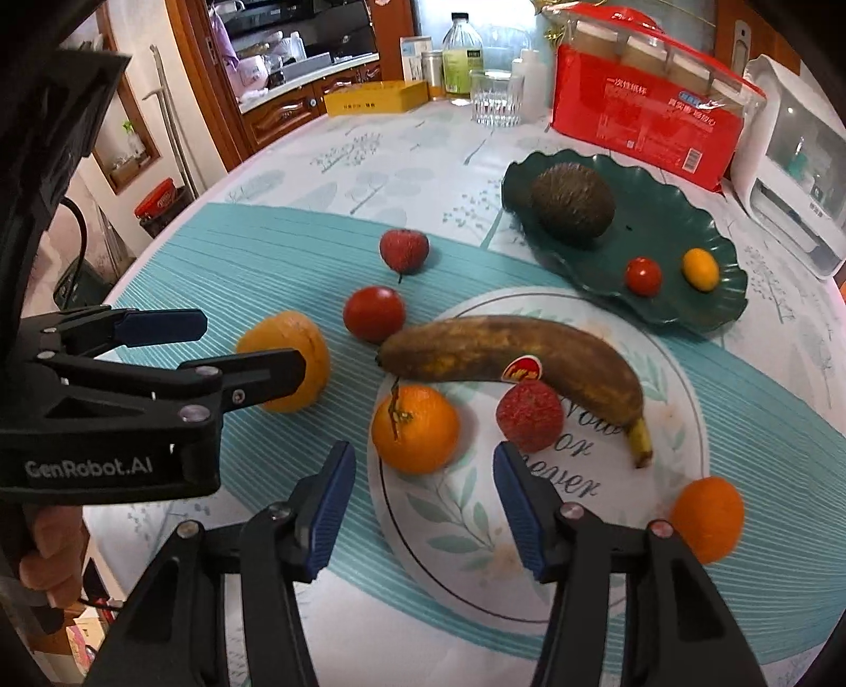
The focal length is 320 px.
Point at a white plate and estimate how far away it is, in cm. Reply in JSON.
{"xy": [466, 529], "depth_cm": 13.9}
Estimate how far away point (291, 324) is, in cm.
14.4
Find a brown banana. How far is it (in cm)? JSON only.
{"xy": [508, 352], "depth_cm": 15.1}
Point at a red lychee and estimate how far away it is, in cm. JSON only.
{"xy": [529, 416], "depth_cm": 13.7}
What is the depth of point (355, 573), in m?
0.130
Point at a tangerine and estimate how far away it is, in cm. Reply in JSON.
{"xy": [415, 428], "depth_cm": 13.2}
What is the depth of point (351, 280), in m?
0.225
